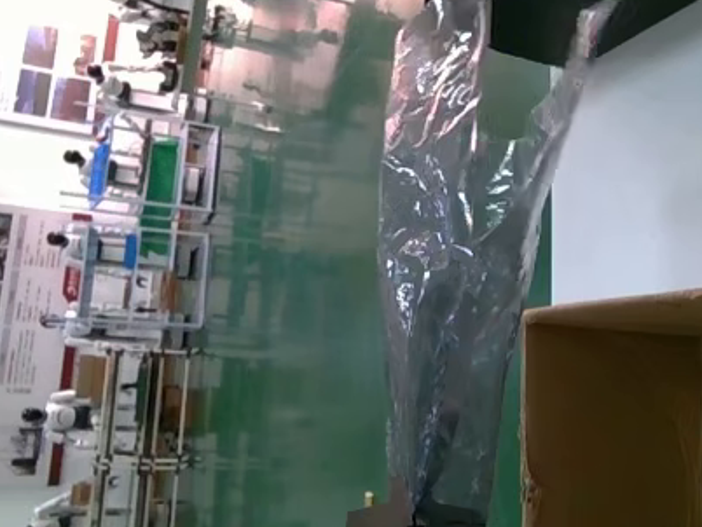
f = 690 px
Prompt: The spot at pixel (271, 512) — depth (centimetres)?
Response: 412.9 cm

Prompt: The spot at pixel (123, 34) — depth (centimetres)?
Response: 700.3 cm

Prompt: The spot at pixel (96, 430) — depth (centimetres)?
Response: 608.2 cm

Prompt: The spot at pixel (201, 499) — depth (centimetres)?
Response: 579.1 cm

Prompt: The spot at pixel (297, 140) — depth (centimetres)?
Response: 441.9 cm

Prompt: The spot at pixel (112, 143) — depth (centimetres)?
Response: 597.2 cm

